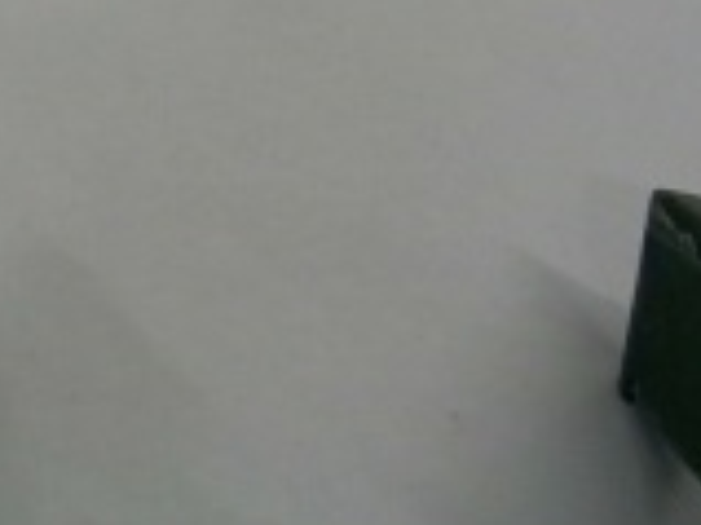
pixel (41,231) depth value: 0.110m
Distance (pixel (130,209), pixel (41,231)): 0.011m
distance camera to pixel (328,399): 0.108m
